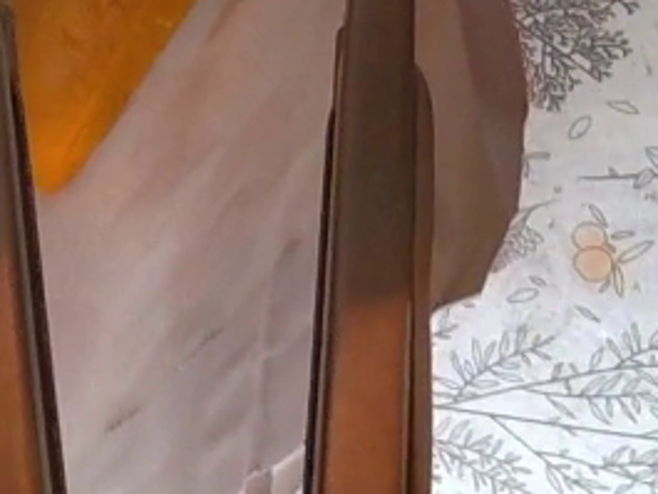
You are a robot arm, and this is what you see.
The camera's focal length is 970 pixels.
Can you measure pixel <517, 264> to pixel <366, 343> (inches)? Answer: approx 8.3 inches
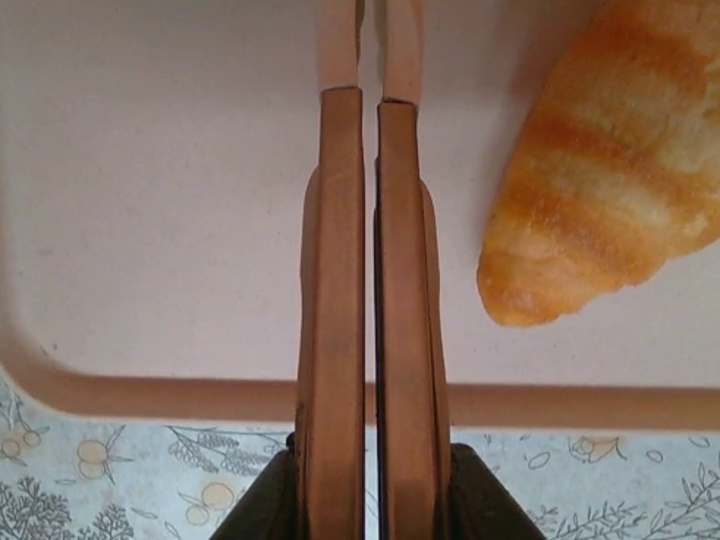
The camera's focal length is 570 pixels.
Can you measure the pink tray at <151, 220> to the striped croissant at <665, 147> (inches)? Answer: approx 5.9 inches
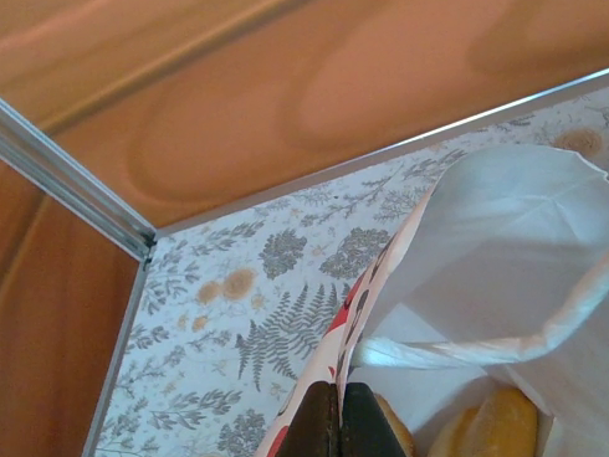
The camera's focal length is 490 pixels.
Can you measure pixel <451, 96> to pixel <358, 239> (inches)? Answer: approx 7.4 inches
